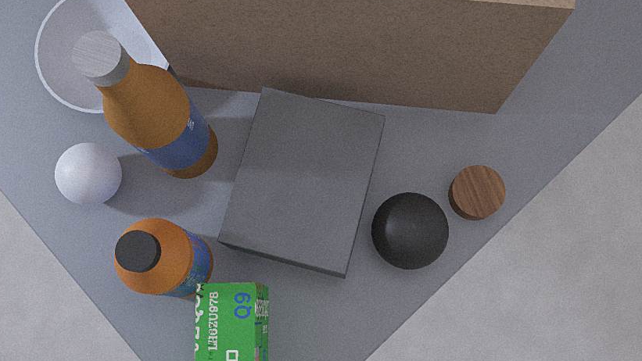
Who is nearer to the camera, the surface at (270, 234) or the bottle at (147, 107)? The bottle at (147, 107).
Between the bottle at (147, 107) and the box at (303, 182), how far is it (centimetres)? 14.7cm.
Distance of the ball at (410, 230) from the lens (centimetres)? 53.2cm.
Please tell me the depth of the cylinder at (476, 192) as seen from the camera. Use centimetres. 57.9cm.
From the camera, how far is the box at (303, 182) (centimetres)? 54.2cm.
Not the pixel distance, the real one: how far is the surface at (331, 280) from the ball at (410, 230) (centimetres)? 10.1cm.
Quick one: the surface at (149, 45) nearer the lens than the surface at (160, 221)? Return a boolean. False
